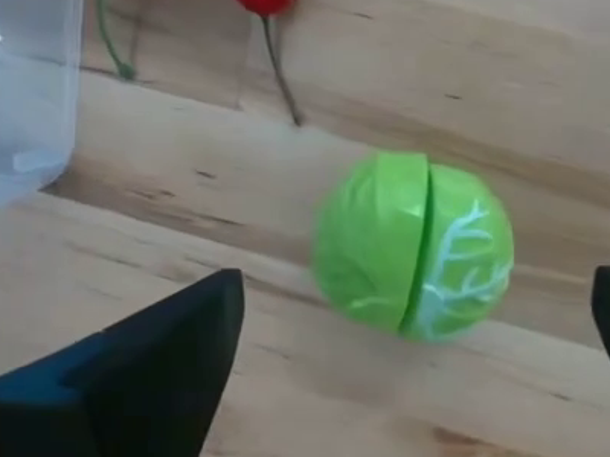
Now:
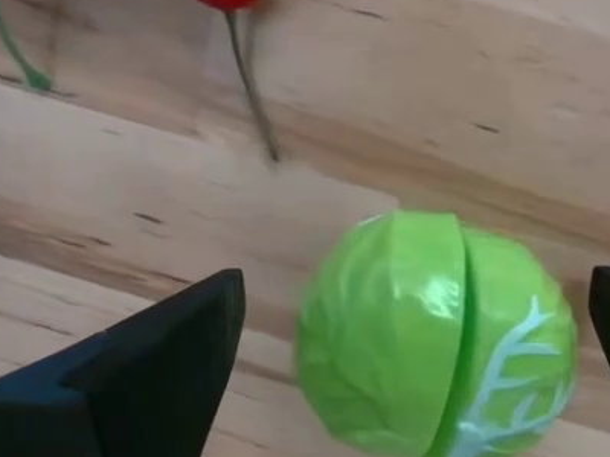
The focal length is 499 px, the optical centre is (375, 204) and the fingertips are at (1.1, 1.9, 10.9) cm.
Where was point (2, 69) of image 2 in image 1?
[102, 65]
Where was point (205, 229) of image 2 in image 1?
[246, 180]
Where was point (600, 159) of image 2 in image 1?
[538, 117]
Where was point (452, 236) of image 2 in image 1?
[420, 165]
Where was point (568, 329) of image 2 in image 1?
[499, 223]
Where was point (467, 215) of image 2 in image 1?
[440, 160]
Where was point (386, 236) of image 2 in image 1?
[374, 166]
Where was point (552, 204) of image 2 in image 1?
[505, 153]
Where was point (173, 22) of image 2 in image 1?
[224, 25]
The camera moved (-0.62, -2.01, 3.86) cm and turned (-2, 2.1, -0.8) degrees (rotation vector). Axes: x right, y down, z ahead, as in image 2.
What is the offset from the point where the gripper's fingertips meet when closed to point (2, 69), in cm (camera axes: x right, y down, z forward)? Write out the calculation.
Match in image 1: (102, 65)
Lens distortion: small
Without the rotation = (102, 65) rotated by (2, -2.1, 0.8) degrees = (77, 39)
Disparity in x = 77 - 2 = 75 px
Pixels from centre = 77 - 375 = -298 px
Depth = (focal length * move right - pixels from centre * move ahead) / disparity = (499 * (-0.62) - (-298) * 3.86) / 75 = (-309.38 - (-1150.28)) / 75 = 840.9 / 75 = 11.2 cm
Right of the camera = (x - centre x) * depth / focal length = (2 - 375) * 11.2 / 499 = -8.4 cm
Down from the camera = (y - centre y) * depth / focal length = (69 - 204) * 11.2 / 499 = -3.0 cm
Offset = (right, down, depth) - fingertips = (-8.4, -3.0, 11.2) - (1.1, 1.9, 10.9) = (-9.5, -4.9, 0.3) cm
Between the fingers? no
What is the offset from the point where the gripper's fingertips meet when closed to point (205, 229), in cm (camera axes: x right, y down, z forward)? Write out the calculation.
Match in image 1: (246, 180)
Lens distortion: small
Without the rotation = (246, 180) rotated by (2, -2.1, 0.8) degrees = (226, 160)
Disparity in y = 160 - 229 = -69 px
Pixels from centre = 160 - 204 = -44 px
Depth = (focal length * move down - pixels from centre * move ahead) / disparity = (499 * (-2.01) - (-44) * 3.86) / (-69) = (-1002.99 - (-169.84)) / (-69) = -833.15 / (-69) = 12.1 cm
Right of the camera = (x - centre x) * depth / focal length = (205 - 375) * 12.1 / 499 = -4.1 cm
Down from the camera = (y - centre y) * depth / focal length = (229 - 204) * 12.1 / 499 = 0.6 cm
Offset = (right, down, depth) - fingertips = (-4.1, 0.6, 12.1) - (1.1, 1.9, 10.9) = (-5.2, -1.3, 1.2) cm
Between the fingers? no
